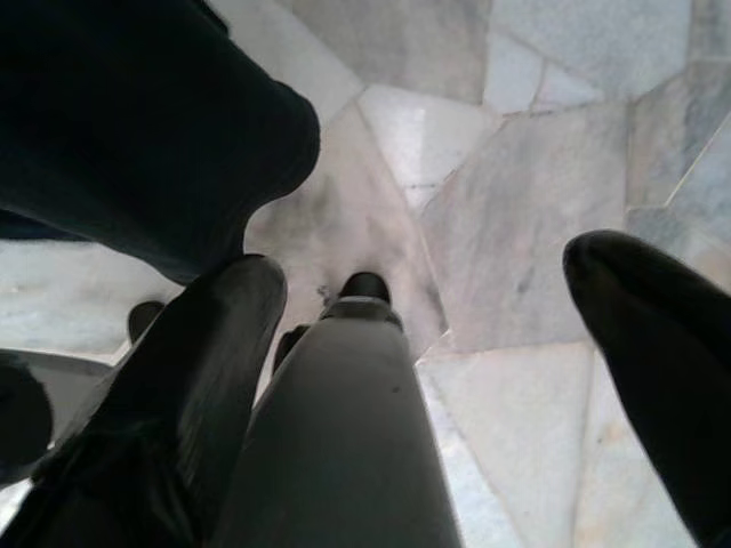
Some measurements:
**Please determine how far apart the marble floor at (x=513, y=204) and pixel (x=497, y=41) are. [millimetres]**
218 millimetres.

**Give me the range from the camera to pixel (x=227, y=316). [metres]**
0.075 metres.

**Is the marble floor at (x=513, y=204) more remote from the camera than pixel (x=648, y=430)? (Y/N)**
Y.

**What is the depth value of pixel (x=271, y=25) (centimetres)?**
60.2 centimetres.

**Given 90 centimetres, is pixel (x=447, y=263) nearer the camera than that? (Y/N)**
Y.

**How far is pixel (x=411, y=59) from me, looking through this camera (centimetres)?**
60.9 centimetres.

